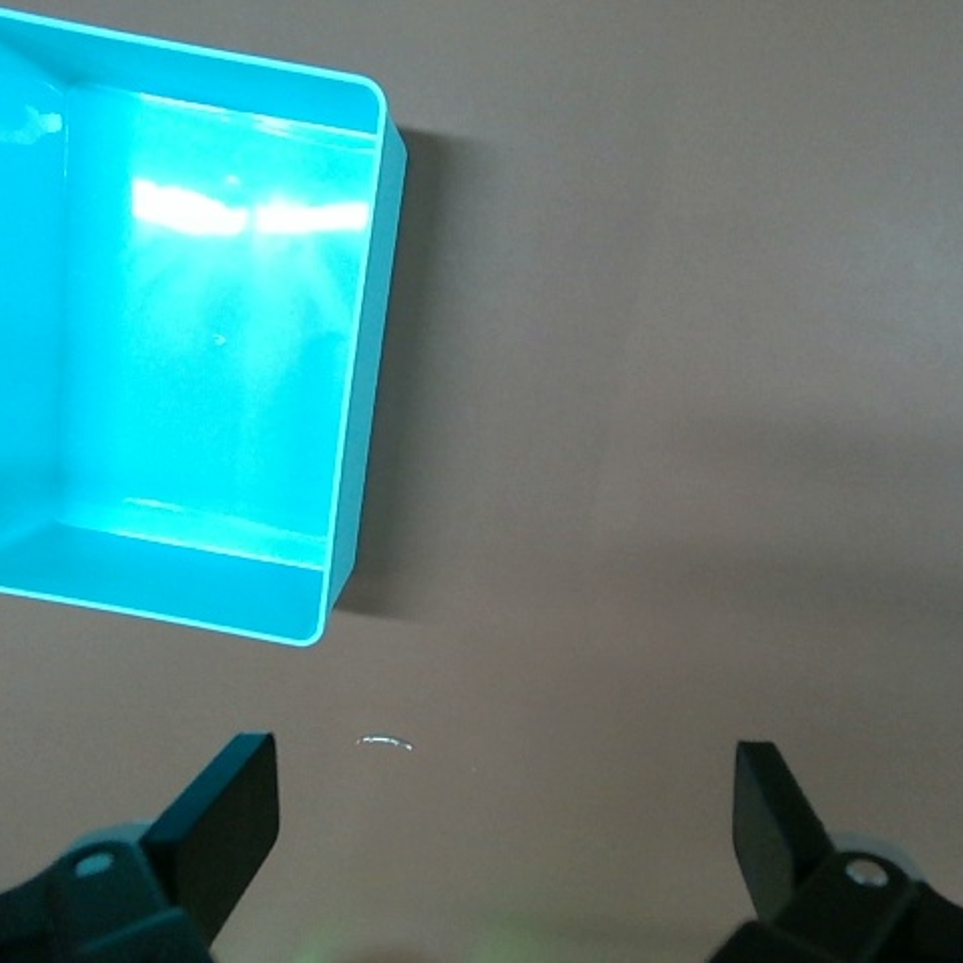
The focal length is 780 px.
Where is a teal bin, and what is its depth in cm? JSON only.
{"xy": [163, 219], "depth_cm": 51.1}
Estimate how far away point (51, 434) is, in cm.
53.8
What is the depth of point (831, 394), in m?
0.53
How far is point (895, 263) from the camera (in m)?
0.51
